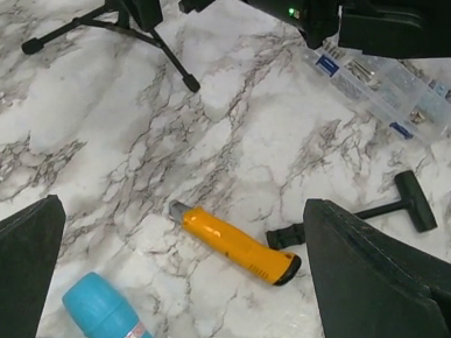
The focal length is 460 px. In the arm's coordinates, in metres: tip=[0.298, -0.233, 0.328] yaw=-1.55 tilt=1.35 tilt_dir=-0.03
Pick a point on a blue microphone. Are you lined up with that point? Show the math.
Blue microphone: pixel (103, 312)
Spot straight below the gripper: (128, 319)
Offset right in the picture ≈ -0.021 m
Offset up in the picture ≈ 0.003 m
Picture right, in the arm's axes = (cos(yaw), sin(yaw)) = (cos(-1.55), sin(-1.55)) = (0.021, -1.000)
Picture up, in the arm's axes = (-sin(yaw), cos(yaw)) = (1.000, 0.021)
Move = offset right × picture right + offset up × picture up = -0.021 × (0.021, -1.000) + 0.003 × (1.000, 0.021) = (0.003, 0.021) m
Target = tip + move = (0.298, -0.233) + (0.003, 0.021) = (0.301, -0.212) m
Length of the move = √(0.003² + 0.021²) = 0.021 m
Lined up (within 0.02 m)? 0.021 ≥ 0.02, so no
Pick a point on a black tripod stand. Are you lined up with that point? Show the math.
Black tripod stand: pixel (126, 0)
Spot straight below the gripper: (128, 319)
Offset right in the picture ≈ -0.028 m
Offset up in the picture ≈ 0.249 m
Picture right, in the arm's axes = (cos(yaw), sin(yaw)) = (cos(-1.55), sin(-1.55)) = (0.021, -1.000)
Picture up, in the arm's axes = (-sin(yaw), cos(yaw)) = (1.000, 0.021)
Move = offset right × picture right + offset up × picture up = -0.028 × (0.021, -1.000) + 0.249 × (1.000, 0.021) = (0.248, 0.033) m
Target = tip + move = (0.298, -0.233) + (0.248, 0.033) = (0.546, -0.200) m
Length of the move = √(0.248² + 0.033²) = 0.250 m
Lined up (within 0.02 m)? 0.250 ≥ 0.02, so no
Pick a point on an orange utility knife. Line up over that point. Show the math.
Orange utility knife: pixel (276, 266)
Spot straight below the gripper: (128, 319)
Offset right in the picture ≈ 0.141 m
Offset up in the picture ≈ 0.055 m
Picture right, in the arm's axes = (cos(yaw), sin(yaw)) = (cos(-1.55), sin(-1.55)) = (0.021, -1.000)
Picture up, in the arm's axes = (-sin(yaw), cos(yaw)) = (1.000, 0.021)
Move = offset right × picture right + offset up × picture up = 0.141 × (0.021, -1.000) + 0.055 × (1.000, 0.021) = (0.058, -0.140) m
Target = tip + move = (0.298, -0.233) + (0.058, -0.140) = (0.356, -0.373) m
Length of the move = √(0.058² + (-0.140)²) = 0.152 m
Lined up before the move (within 0.02 m)? 0.152 ≥ 0.02, so no
